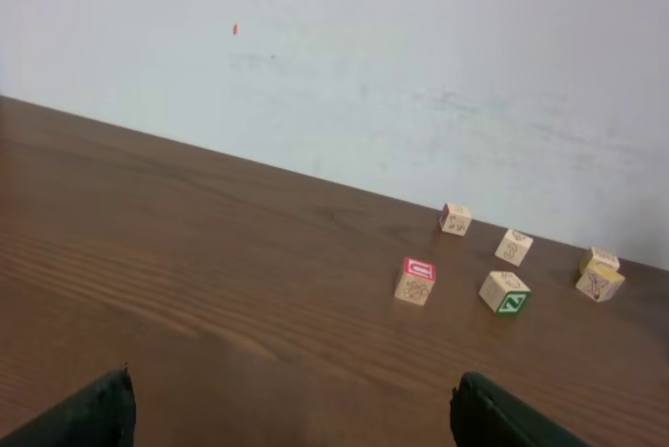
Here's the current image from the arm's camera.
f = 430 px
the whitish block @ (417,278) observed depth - 40.5 cm
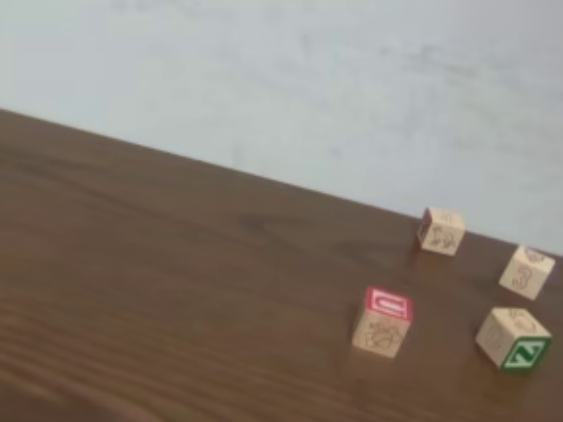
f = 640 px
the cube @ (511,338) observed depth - 42.0 cm
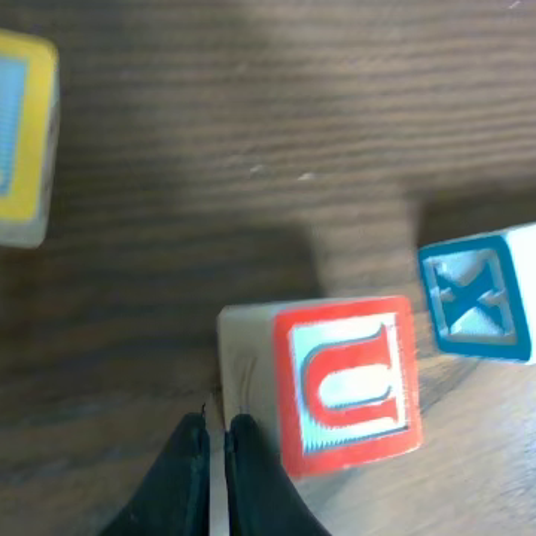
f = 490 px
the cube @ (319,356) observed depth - 8.6 cm
